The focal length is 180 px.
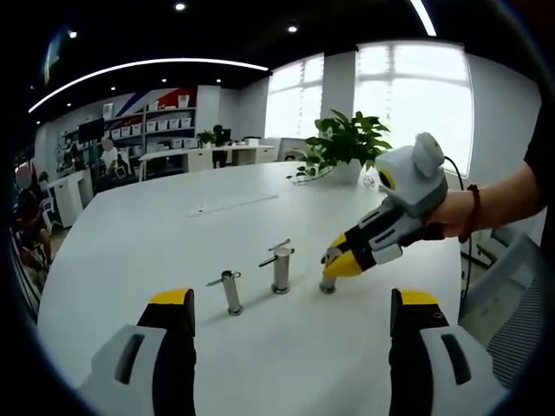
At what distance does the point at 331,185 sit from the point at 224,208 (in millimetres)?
495

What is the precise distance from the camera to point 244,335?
0.166m

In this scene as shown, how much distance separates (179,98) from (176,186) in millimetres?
5024

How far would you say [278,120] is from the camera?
383.3 centimetres

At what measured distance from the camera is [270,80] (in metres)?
3.776

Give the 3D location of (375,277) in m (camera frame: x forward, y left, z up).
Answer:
(0.264, -0.143, -0.109)

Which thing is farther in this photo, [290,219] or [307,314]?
[290,219]

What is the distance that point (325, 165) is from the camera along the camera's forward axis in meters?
0.779

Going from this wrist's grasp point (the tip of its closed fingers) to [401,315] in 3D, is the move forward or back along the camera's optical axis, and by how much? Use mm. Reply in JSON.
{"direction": "back", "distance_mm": 46}

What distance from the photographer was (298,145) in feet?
7.160

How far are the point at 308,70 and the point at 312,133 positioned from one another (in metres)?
1.411

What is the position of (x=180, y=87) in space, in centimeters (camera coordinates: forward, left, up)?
(376.8, 314.8, 360.2)

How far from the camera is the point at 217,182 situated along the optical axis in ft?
2.425

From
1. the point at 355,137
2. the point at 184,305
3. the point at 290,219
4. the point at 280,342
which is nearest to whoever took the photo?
the point at 184,305

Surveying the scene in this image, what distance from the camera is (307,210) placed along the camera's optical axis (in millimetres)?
514

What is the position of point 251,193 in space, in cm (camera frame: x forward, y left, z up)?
(61.5, 12.8, 6.0)

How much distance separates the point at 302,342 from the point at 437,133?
2523 mm

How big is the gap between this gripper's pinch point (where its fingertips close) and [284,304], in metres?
0.117

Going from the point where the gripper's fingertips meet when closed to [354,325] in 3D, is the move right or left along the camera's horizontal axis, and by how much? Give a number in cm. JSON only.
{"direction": "right", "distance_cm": 7.6}

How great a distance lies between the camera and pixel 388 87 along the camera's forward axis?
185.1cm

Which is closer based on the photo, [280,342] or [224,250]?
[280,342]

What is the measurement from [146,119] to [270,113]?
3.430 meters

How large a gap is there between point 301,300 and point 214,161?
12.746 ft

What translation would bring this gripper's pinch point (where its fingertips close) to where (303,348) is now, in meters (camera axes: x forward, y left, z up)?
(0.040, -0.013, -0.088)

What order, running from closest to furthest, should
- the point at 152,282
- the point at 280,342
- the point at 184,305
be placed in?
the point at 184,305 → the point at 280,342 → the point at 152,282

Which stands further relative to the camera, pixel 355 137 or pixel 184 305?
pixel 355 137

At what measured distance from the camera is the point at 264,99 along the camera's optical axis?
4.069m
